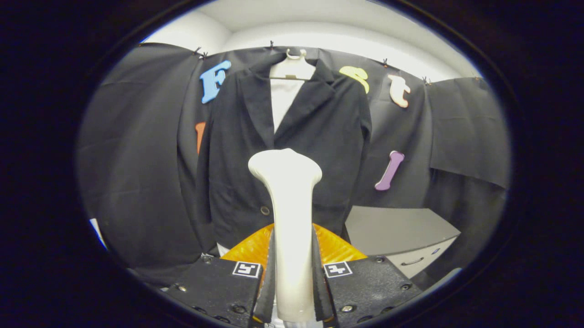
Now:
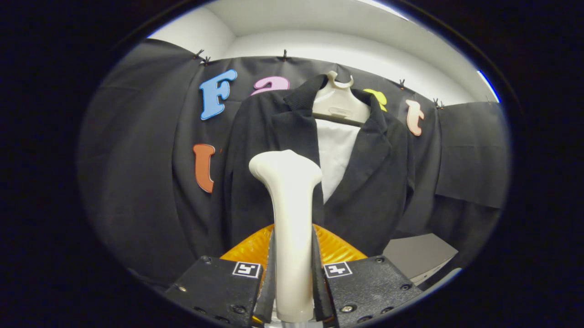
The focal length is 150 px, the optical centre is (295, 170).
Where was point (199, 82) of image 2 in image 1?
[199, 73]
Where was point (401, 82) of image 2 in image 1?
[384, 60]
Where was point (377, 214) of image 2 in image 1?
[327, 146]
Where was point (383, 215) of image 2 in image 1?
[334, 148]
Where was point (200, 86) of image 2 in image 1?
[201, 76]
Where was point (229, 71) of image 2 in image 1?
[224, 62]
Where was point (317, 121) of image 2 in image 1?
[272, 80]
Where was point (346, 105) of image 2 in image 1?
[298, 68]
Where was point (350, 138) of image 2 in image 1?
[296, 87]
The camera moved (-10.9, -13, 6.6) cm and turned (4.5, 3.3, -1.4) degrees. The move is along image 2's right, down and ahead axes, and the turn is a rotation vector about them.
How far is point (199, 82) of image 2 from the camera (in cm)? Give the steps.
Same point in image 1: (199, 73)
Lens distortion: too large to triangulate
Depth by eye ≈ 62.0 cm
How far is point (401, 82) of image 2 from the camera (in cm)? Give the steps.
Same point in image 1: (384, 60)
Lens distortion: too large to triangulate
Depth by eye ≈ 63.4 cm
